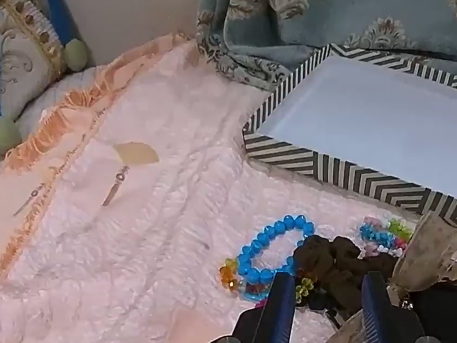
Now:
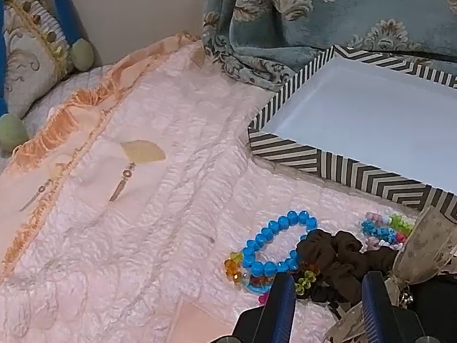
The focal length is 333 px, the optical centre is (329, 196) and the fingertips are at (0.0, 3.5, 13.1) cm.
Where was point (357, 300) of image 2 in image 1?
[356, 309]
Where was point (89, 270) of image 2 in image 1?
[82, 277]
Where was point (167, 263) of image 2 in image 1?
[162, 270]
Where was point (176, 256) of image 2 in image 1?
[170, 263]
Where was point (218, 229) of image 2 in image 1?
[213, 234]
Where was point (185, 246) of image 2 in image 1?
[180, 253]
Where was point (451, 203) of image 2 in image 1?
[451, 206]
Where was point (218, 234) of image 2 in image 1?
[213, 240]
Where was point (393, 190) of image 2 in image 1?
[392, 193]
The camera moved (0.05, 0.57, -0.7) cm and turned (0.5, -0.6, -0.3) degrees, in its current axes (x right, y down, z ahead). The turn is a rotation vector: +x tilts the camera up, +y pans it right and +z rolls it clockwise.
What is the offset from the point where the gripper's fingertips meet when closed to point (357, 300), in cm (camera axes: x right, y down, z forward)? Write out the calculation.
Match in image 1: (356, 309)
Lens distortion: too large to triangulate
Estimated depth ≈ 21.8 cm
Right of the camera ≈ 1.9 cm
Down from the camera ≈ 7.1 cm
Offset = (right, down, depth) − fingertips = (1.9, 7.1, 21.8) − (0.0, 3.5, 13.1) = (1.9, 3.6, 8.7) cm
If I closed now, would that point be between the fingertips? no
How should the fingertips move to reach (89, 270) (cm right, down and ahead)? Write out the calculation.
Match in image 1: (82, 277)
Lens distortion: too large to triangulate
Estimated depth ≈ 22.3 cm
Right of the camera ≈ -20.4 cm
Down from the camera ≈ 6.3 cm
Offset = (right, down, depth) − fingertips = (-20.4, 6.3, 22.3) − (0.0, 3.5, 13.1) = (-20.4, 2.8, 9.2) cm
If I closed now, would that point be between the fingertips? no
